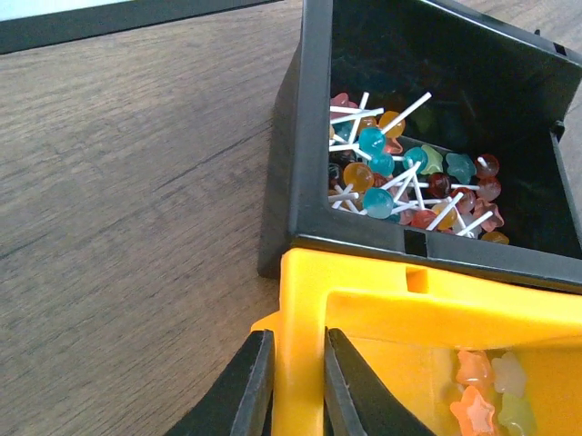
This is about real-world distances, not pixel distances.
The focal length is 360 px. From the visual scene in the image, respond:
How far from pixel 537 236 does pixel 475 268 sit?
0.10m

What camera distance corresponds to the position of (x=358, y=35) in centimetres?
16.0

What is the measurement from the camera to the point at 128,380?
129mm

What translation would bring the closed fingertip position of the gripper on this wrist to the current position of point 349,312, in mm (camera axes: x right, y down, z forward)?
(16, -8, 10)

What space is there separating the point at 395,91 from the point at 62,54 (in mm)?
164

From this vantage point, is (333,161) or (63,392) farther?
(333,161)

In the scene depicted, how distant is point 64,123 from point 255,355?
141mm

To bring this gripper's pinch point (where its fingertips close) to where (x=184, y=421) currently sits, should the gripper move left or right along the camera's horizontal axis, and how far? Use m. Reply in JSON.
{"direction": "left", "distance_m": 0.017}

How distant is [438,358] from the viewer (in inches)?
6.48

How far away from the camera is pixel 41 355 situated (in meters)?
0.12

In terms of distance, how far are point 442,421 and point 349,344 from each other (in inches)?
4.36

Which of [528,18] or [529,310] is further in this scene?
[528,18]

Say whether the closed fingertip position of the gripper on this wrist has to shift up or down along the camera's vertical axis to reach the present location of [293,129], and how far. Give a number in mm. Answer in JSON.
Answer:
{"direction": "up", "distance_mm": 60}

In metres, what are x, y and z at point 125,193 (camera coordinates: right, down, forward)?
(-0.073, -0.012, 0.152)

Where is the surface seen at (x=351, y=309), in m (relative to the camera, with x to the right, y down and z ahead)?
(0.016, 0.025, 0.101)

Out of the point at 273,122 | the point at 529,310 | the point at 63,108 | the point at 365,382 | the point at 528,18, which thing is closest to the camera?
the point at 365,382

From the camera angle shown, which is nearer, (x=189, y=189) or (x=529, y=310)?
(x=529, y=310)

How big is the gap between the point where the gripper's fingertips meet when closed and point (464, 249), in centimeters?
5.5

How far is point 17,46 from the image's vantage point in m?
0.16

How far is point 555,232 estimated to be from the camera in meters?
0.16

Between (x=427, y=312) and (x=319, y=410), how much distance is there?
4.5cm

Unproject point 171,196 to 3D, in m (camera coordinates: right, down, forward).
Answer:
(-0.055, -0.011, 0.158)

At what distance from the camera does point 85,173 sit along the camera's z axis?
15.0 centimetres

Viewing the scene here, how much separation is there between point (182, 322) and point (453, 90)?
0.561ft

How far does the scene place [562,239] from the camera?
0.16 meters

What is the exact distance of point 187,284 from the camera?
0.484ft

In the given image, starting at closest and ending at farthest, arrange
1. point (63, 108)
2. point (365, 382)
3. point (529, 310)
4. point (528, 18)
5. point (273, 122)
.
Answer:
point (365, 382)
point (529, 310)
point (63, 108)
point (273, 122)
point (528, 18)
